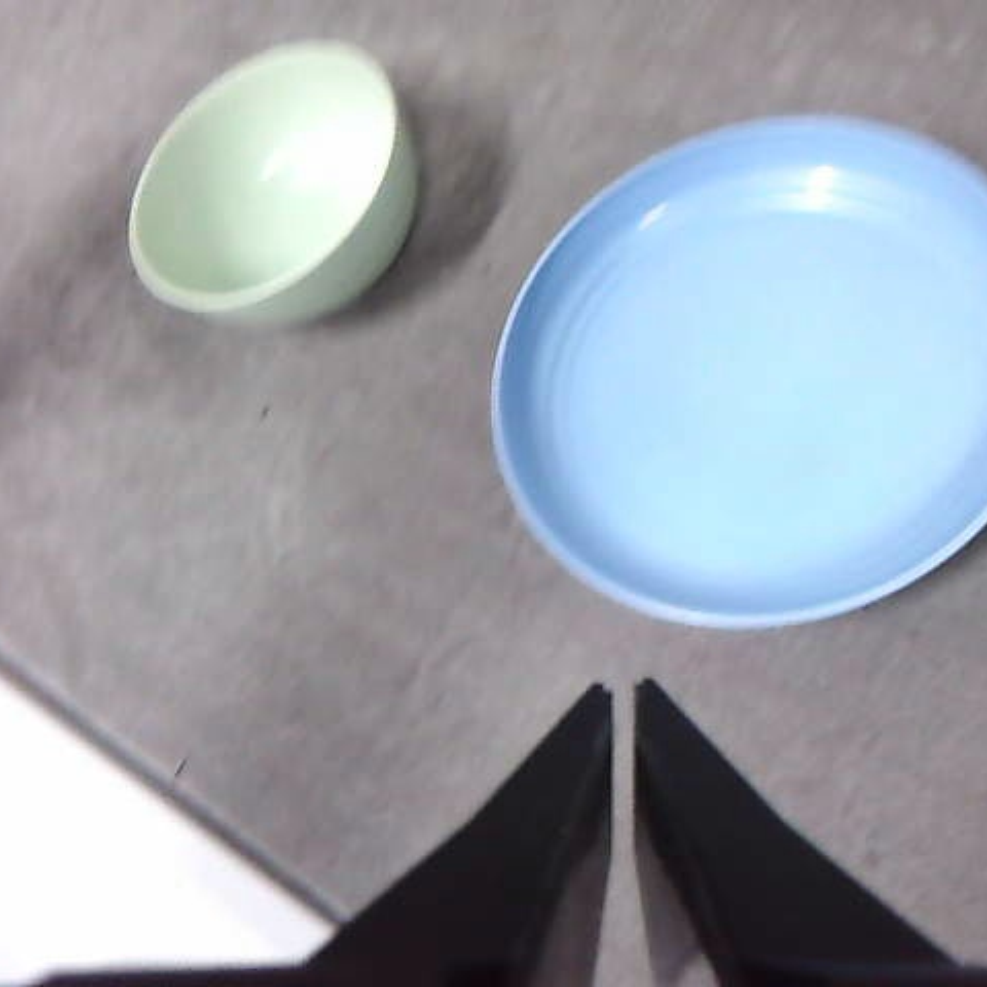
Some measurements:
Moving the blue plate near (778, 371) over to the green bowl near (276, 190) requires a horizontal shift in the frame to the left.
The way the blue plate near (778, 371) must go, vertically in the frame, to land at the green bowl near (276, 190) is up.
